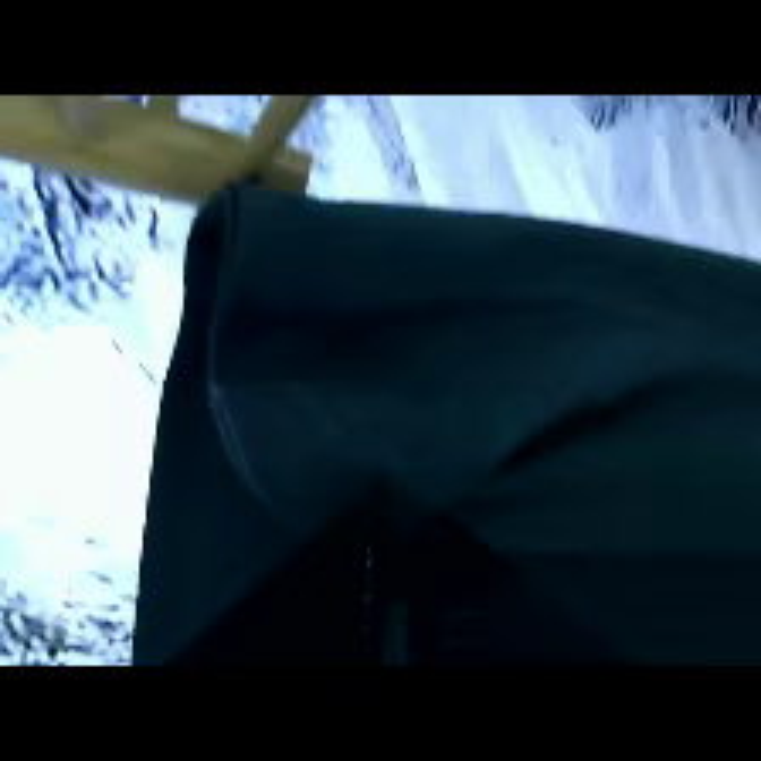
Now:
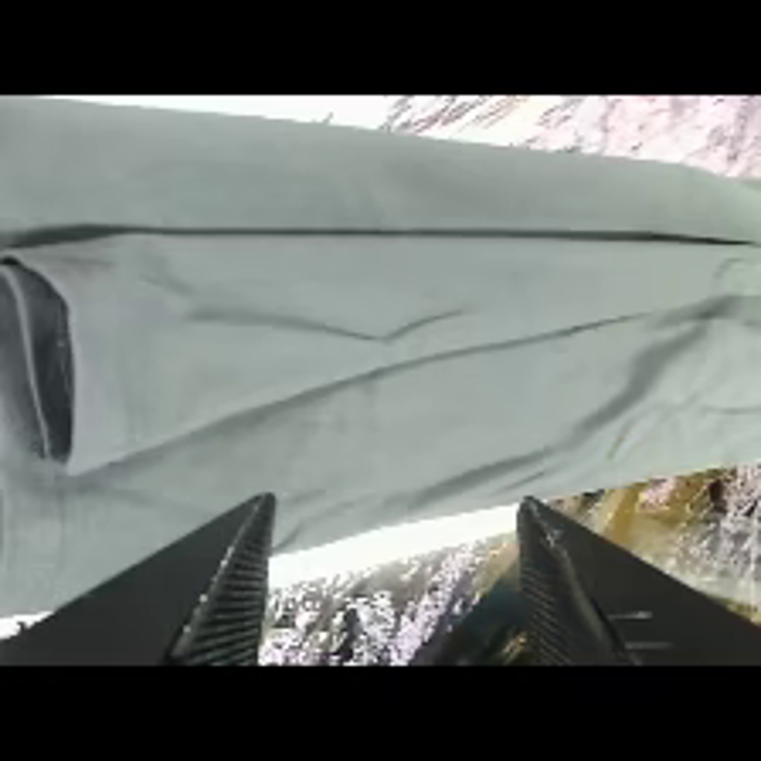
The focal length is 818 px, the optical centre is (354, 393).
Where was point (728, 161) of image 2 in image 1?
out of view
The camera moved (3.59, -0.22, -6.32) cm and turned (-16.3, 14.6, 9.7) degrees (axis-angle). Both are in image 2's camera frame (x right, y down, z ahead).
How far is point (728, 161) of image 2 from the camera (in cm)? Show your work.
Match in image 1: out of view, so can't triangulate
Depth ≈ 48.7 cm
